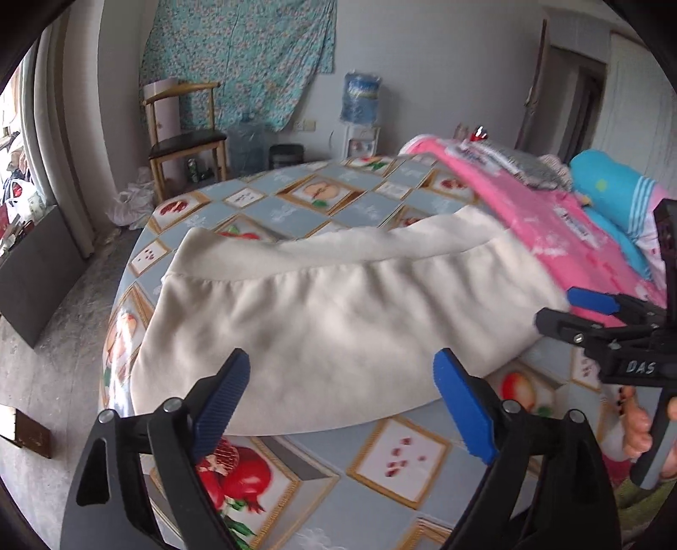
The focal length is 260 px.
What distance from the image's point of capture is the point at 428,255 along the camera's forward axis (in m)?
0.296

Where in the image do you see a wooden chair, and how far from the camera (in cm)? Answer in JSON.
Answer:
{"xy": [186, 136], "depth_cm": 103.2}

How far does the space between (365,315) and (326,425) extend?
10.1 cm

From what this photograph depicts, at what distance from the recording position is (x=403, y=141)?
1842 mm

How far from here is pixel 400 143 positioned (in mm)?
1852

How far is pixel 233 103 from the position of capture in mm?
1333

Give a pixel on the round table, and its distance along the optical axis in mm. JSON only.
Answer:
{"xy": [406, 457], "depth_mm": 167}

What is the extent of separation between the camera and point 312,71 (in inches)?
51.69

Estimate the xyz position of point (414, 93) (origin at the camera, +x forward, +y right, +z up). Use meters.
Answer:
(1.551, 0.588, 1.474)

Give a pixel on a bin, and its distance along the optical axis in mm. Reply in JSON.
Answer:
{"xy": [287, 157], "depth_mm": 1437}

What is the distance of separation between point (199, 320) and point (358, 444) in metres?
0.173

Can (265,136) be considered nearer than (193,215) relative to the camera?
No

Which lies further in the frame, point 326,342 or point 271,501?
point 326,342

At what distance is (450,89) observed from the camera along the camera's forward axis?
1526 millimetres

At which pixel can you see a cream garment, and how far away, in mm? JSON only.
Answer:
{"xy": [322, 313], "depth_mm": 229}

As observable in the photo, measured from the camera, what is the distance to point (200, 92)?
46.12 inches

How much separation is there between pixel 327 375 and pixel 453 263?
20.2 cm

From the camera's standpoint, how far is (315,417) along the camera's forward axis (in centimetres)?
16.3

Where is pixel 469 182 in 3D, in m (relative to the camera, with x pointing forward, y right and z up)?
(0.562, 0.332, 0.258)

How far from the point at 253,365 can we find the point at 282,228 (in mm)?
237

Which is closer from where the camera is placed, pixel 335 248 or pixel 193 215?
pixel 335 248
